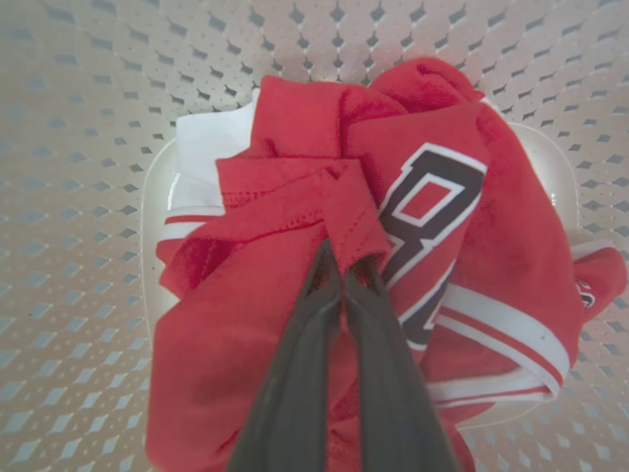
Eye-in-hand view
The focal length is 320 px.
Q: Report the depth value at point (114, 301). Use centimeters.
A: Somewhere near 18.1 centimeters.
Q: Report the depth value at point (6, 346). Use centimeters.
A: Somewhere near 12.9 centimeters.
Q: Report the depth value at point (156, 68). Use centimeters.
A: Somewhere near 12.6 centimeters.
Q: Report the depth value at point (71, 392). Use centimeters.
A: Somewhere near 15.8 centimeters.
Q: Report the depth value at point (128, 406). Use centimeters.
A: Somewhere near 18.3 centimeters.
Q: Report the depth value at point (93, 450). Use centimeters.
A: Somewhere near 16.1 centimeters.
